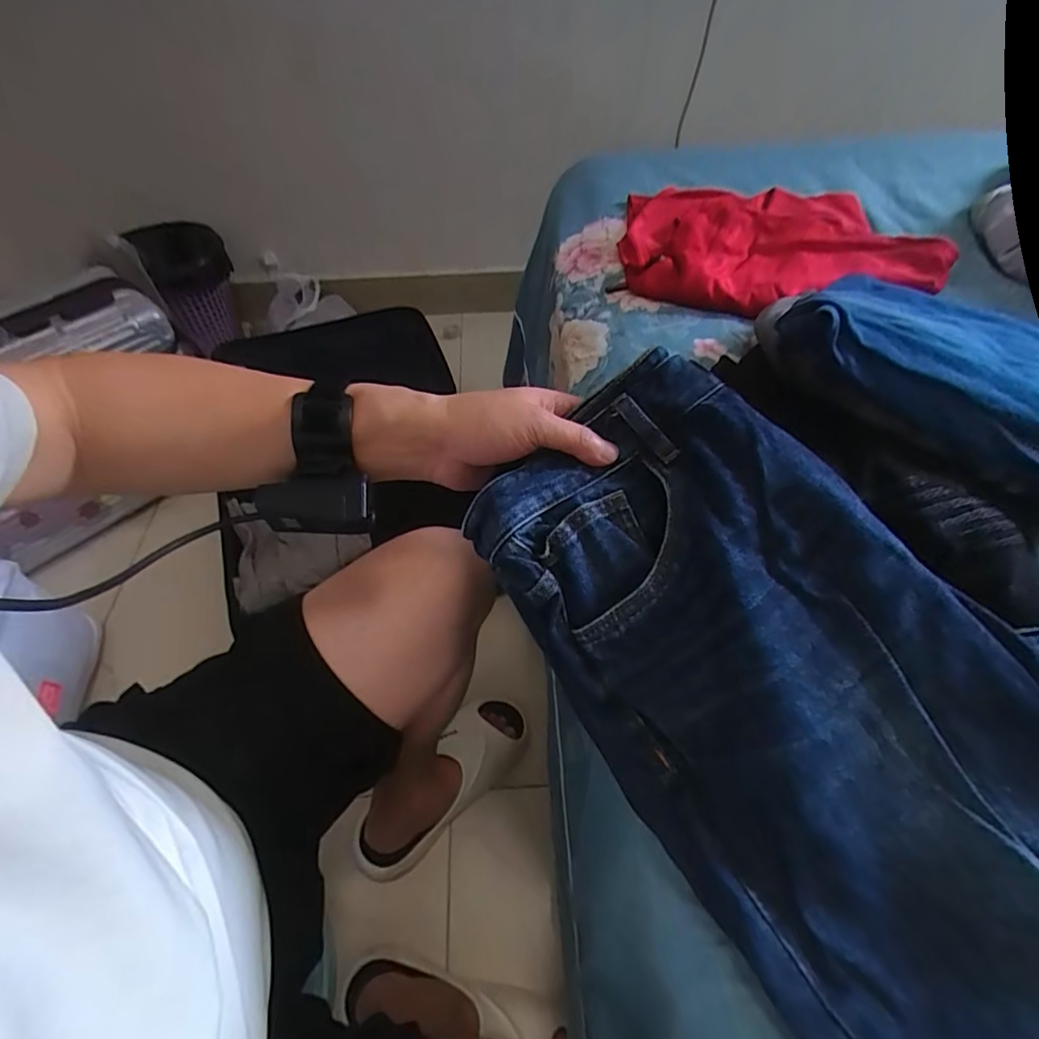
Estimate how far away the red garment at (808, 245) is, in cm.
65.0
